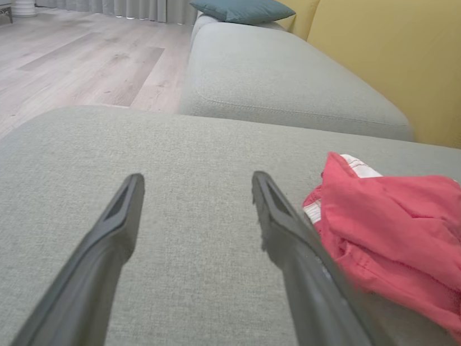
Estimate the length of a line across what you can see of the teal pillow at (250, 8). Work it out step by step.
True size ≈ 64.2 cm
Edges: (191, 2), (294, 13)
Size in pixels = √((294 − 191)² + (13 − 2)²) = 104 px
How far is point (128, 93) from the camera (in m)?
1.411
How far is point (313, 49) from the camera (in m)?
1.134
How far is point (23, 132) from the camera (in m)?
0.367
